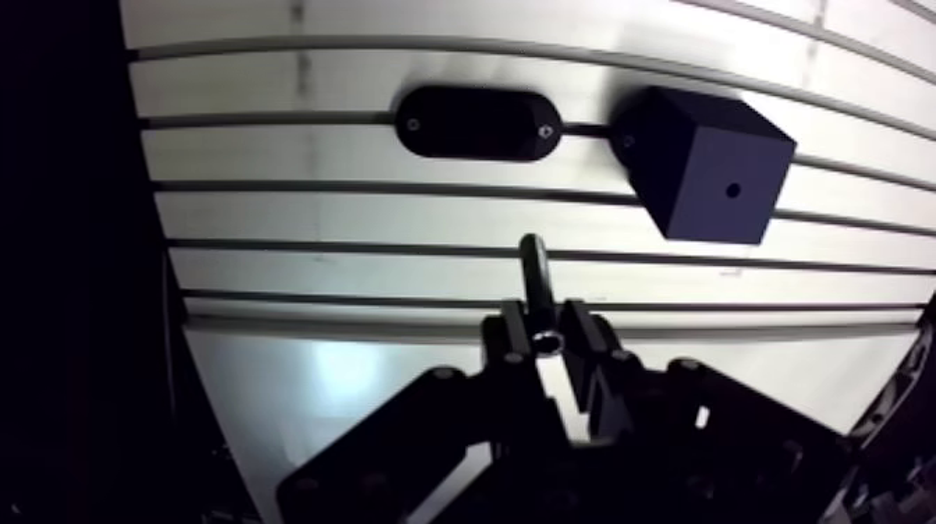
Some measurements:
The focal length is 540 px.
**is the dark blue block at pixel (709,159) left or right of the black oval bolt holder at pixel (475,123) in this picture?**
Right.

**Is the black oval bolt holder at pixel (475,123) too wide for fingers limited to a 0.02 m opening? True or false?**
True.

